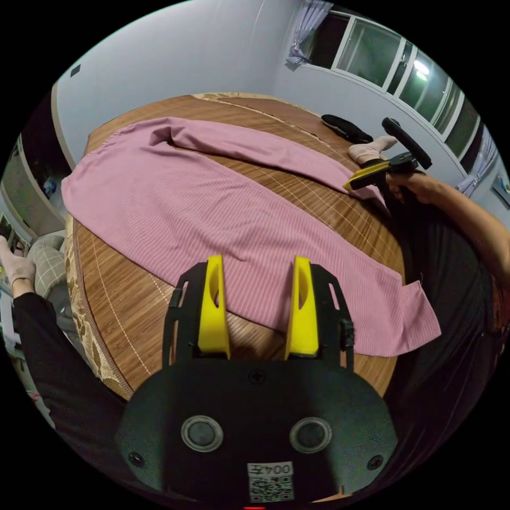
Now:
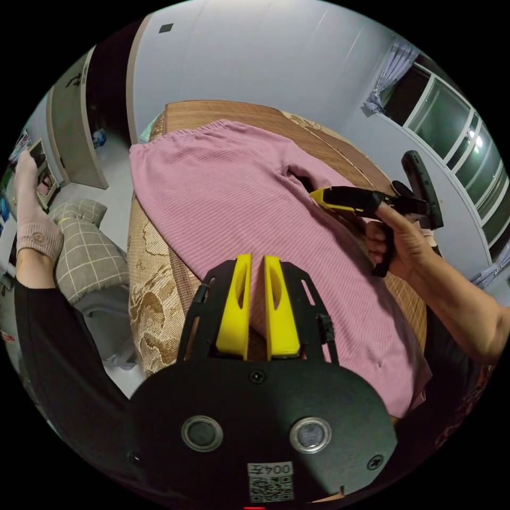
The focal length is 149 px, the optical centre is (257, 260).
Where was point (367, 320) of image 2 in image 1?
[224, 224]
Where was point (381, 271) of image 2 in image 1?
moved
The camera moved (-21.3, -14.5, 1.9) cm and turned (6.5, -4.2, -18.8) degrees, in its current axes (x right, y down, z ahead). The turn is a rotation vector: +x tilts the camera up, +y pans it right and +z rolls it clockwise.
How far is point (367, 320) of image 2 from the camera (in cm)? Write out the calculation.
Same point in image 1: (224, 224)
Lens distortion: too large to triangulate
Depth ≈ 20.9 cm
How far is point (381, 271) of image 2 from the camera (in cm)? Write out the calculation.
Same point in image 1: it moved, so can't triangulate
Depth ≈ 21.8 cm
